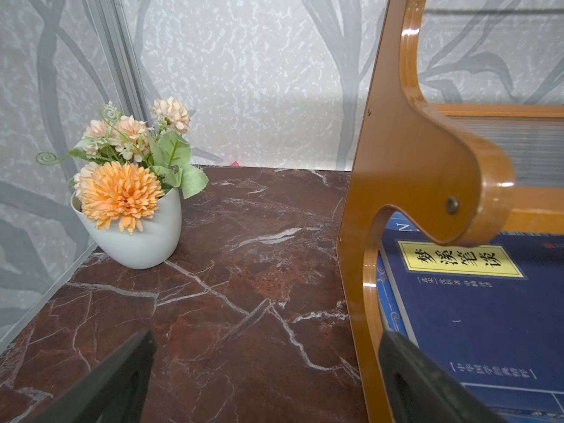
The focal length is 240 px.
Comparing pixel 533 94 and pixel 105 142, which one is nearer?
pixel 105 142

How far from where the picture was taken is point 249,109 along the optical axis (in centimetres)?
43.5

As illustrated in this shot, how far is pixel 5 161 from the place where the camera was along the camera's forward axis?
0.233 meters

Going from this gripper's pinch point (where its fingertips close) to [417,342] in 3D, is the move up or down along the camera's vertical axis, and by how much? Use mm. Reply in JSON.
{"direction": "down", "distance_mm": 33}

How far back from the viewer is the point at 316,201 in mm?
377

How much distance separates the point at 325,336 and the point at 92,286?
0.245 m

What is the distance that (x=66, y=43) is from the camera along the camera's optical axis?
0.293 metres

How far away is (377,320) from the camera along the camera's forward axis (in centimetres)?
18.3

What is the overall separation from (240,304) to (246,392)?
0.233 ft

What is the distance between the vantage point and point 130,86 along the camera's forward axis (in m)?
0.386

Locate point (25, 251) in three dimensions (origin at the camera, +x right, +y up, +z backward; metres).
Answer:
(-0.299, -0.043, -0.256)

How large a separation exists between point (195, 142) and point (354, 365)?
434 millimetres

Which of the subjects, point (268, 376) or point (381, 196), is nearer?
point (381, 196)

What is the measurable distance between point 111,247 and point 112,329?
7.1 centimetres

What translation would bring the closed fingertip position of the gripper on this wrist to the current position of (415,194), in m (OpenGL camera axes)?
(0.073, 0.058, -0.029)

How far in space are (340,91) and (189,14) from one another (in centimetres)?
26.8

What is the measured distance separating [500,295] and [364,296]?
10.3 centimetres

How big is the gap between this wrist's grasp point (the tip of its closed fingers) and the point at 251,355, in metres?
0.123

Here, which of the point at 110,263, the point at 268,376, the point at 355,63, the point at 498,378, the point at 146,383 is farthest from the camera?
the point at 355,63

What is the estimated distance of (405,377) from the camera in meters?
0.081

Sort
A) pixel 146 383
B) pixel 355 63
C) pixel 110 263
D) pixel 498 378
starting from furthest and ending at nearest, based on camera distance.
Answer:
pixel 355 63 > pixel 110 263 > pixel 498 378 > pixel 146 383

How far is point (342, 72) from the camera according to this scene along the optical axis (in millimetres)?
406

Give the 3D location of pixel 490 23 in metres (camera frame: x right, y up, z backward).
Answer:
(0.304, 0.259, -0.368)

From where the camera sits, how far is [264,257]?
282mm

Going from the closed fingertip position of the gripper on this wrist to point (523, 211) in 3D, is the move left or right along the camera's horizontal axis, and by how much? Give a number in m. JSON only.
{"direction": "right", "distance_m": 0.089}

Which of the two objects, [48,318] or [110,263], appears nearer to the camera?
[48,318]

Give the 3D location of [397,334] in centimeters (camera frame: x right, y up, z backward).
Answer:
(4.2, -4.2, -9.0)
